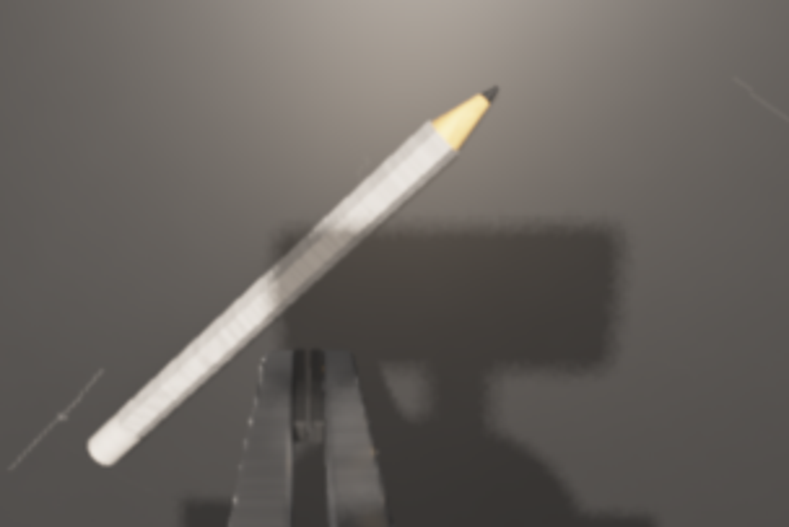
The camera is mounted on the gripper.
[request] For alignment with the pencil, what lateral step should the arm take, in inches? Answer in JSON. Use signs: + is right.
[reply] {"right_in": -0.1}
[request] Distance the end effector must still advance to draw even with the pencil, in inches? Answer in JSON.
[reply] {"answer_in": 0.9}
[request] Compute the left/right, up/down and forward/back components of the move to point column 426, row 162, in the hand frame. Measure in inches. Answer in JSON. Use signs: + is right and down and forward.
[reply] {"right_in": 0.9, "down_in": -1.3, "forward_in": 0.8}
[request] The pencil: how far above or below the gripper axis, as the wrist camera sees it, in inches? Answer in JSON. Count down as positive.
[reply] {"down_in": -0.2}
